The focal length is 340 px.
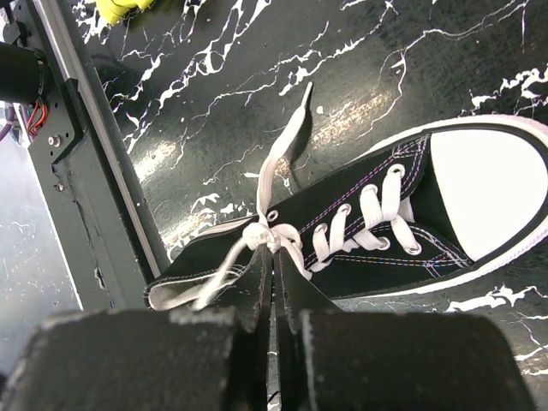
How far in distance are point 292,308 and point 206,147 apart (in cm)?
23.5

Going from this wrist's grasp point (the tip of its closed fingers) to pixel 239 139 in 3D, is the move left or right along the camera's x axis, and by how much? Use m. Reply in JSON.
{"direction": "left", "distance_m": 0.029}

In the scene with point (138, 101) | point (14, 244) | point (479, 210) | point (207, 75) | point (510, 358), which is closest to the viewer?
point (510, 358)

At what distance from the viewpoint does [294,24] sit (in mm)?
241

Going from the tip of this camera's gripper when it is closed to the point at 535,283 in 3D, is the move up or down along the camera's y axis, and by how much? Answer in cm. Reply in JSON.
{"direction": "down", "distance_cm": 2.2}

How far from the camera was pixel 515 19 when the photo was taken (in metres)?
0.18

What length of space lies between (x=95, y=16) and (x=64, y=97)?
0.306ft

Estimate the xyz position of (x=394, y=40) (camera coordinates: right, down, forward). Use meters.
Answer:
(0.074, -0.106, 0.209)

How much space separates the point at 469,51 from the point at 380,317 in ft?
0.69

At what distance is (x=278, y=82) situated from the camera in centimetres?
25.1

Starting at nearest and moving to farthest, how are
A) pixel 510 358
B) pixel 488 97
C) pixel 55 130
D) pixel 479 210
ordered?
pixel 510 358 < pixel 479 210 < pixel 488 97 < pixel 55 130

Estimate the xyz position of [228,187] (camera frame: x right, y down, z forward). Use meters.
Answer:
(-0.041, -0.019, 0.283)

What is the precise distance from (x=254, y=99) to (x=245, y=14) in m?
0.07

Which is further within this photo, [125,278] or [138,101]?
[125,278]

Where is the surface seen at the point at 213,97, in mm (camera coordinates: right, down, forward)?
(-54, -94, 282)

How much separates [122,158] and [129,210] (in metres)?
0.05

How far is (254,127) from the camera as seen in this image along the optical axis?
265 mm

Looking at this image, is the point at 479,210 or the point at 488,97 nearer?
the point at 479,210

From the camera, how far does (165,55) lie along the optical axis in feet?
1.00

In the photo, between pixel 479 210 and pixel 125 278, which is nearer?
pixel 479 210

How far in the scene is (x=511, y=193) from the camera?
6.02 inches

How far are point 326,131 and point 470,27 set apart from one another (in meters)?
0.10

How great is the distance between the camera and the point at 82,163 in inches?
14.90

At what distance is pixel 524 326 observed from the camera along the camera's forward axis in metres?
0.19

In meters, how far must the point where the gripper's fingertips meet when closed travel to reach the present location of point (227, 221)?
0.13

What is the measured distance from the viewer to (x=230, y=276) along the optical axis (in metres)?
0.21

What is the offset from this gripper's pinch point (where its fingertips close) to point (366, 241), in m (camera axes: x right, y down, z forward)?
(0.049, -0.002, 0.030)
